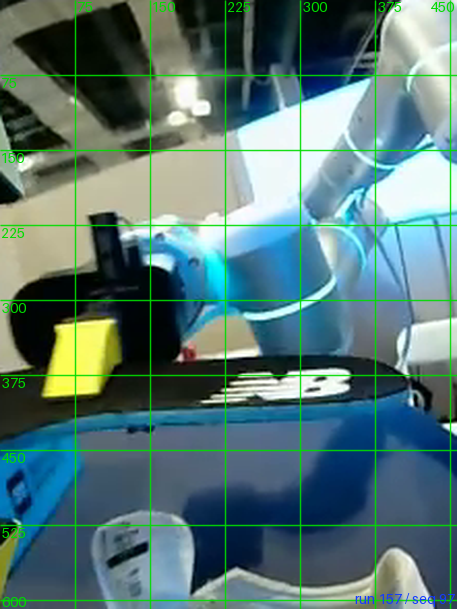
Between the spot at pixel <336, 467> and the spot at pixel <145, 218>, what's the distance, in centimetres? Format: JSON {"estimate_cm": 212.9}
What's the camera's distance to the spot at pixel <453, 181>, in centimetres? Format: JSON {"estimate_cm": 155.9}
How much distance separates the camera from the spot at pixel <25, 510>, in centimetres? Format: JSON {"estimate_cm": 49.4}
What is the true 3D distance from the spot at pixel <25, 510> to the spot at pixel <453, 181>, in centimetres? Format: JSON {"estimate_cm": 178.1}
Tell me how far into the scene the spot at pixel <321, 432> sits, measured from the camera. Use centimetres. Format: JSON {"estimate_cm": 75.2}
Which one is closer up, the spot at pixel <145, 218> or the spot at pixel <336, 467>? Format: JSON {"estimate": "spot at pixel <336, 467>"}
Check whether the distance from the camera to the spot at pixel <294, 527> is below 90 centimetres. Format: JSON {"estimate": true}
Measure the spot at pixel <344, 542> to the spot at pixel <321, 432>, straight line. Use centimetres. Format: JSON {"estimate_cm": 34.9}
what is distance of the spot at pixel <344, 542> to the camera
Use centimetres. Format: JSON {"estimate_cm": 40.5}
